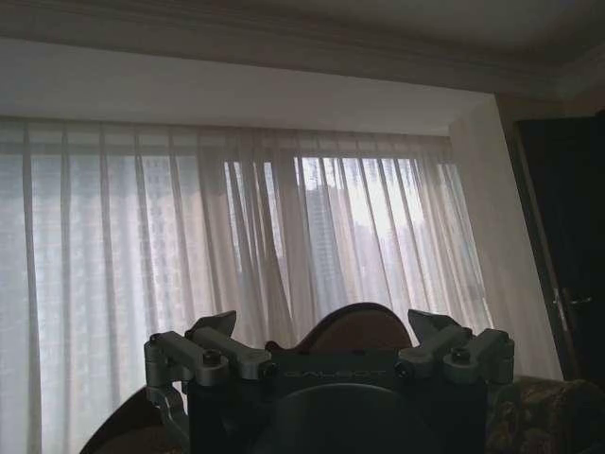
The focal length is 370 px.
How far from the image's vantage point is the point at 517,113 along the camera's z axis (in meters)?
2.476

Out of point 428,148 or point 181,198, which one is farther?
point 428,148

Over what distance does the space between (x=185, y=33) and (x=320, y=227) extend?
1.572 metres

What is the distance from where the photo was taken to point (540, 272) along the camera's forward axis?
86.98 inches

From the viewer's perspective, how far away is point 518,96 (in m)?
2.511

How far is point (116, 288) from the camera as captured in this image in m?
2.139

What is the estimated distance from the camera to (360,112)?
8.026ft

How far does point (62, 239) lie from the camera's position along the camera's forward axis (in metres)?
2.080

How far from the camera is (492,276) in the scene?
99.72 inches

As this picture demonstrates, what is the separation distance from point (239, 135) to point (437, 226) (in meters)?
1.833

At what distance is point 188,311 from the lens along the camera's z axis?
7.444 ft

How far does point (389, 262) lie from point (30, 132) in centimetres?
252.9

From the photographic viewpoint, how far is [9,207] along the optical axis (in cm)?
201.7

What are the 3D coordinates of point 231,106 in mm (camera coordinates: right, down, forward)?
(-429, -729, 2159)

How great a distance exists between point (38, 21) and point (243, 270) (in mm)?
1610

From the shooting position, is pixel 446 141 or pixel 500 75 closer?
pixel 500 75

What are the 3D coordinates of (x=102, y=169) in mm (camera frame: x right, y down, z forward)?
(-1221, -375, 2231)

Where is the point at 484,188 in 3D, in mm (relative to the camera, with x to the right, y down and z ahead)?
(1227, -296, 2542)

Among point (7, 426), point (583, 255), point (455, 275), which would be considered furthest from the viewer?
point (455, 275)

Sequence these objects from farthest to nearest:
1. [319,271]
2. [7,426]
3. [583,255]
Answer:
[319,271] > [583,255] > [7,426]

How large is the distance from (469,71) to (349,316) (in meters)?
1.697

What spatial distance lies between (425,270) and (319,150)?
132.0 cm

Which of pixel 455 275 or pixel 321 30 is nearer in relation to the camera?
pixel 321 30
